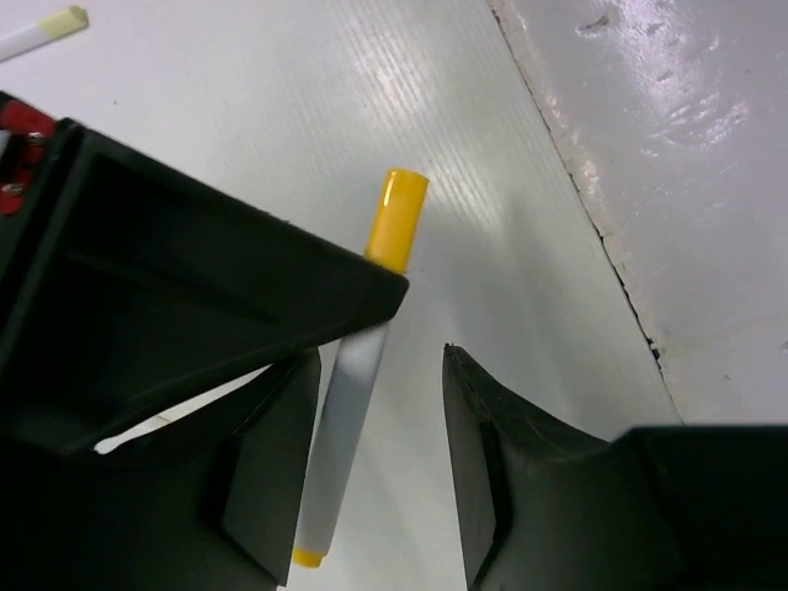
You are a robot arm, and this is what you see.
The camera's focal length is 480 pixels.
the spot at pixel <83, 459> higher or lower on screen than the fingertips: lower
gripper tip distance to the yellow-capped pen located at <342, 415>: 2.3 centimetres
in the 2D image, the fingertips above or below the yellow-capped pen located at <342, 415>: above
